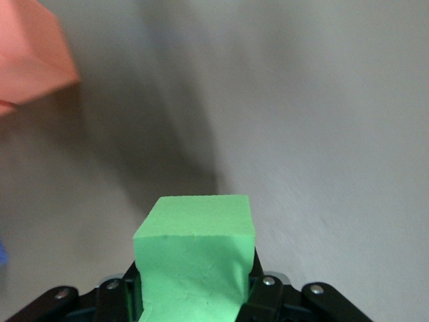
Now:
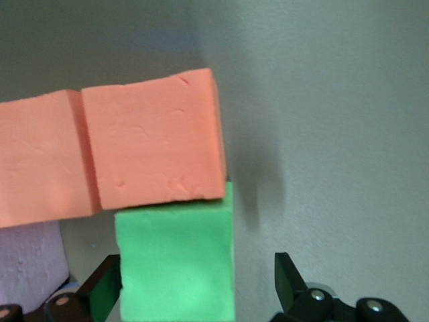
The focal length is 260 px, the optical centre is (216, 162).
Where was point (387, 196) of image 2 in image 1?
[201, 59]
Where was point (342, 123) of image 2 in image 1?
[148, 12]
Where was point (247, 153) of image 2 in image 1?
[85, 54]
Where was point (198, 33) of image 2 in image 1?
out of view
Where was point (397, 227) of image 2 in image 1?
[217, 81]
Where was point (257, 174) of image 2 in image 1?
[97, 68]
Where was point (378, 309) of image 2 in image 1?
on the gripper
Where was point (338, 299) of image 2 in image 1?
on the gripper
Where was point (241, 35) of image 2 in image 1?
out of view
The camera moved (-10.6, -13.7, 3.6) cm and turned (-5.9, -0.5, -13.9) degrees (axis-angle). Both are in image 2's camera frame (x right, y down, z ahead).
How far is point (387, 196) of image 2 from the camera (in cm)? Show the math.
Match in image 1: (201, 59)
Lens distortion: small
With the camera's turn undone = (201, 59) rotated by (5.9, 0.5, 13.9) degrees = (232, 26)
Disparity in y = 26 − 196 = -170 px
Pixels from centre = 26 − 162 = -136 px
Depth = (focal length × move down − pixels from centre × move ahead) / disparity = (260 × (-13.7) − (-136) × 3.6) / (-170) = (-3562 − (-489.6)) / (-170) = -3072.4 / (-170) = 18.1 cm
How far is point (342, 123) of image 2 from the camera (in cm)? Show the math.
Match in image 1: (148, 12)
Lens distortion: small
With the camera's turn undone = (148, 12) rotated by (5.9, 0.5, 13.9) degrees = (190, -39)
Disparity in y = -39 − 123 = -162 px
Pixels from centre = -39 − 162 = -201 px
Depth = (focal length × move down − pixels from centre × move ahead) / disparity = (260 × (-13.7) − (-201) × 3.6) / (-162) = (-3562 − (-723.6)) / (-162) = -2838.4 / (-162) = 17.5 cm
